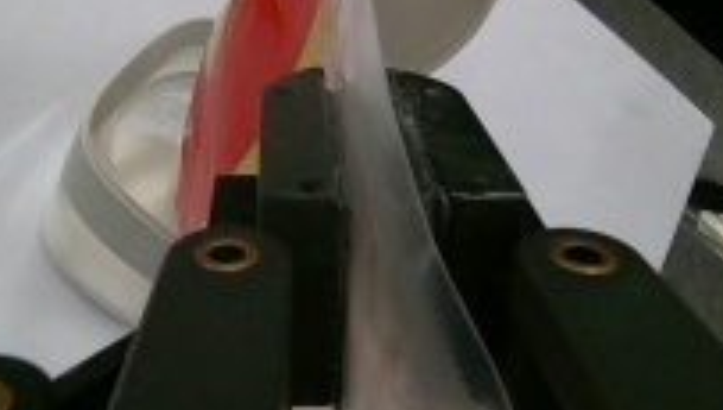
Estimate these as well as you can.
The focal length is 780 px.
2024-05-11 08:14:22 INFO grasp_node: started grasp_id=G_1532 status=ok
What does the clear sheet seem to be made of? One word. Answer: Plastic
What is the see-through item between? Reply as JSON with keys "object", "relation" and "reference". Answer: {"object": "see-through item", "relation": "between", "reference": "black gripper jaws"}
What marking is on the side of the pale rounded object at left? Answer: A grey band
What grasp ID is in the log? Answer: The grasp ID is G_1532.
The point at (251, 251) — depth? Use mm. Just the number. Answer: 76
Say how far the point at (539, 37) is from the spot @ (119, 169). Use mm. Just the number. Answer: 308
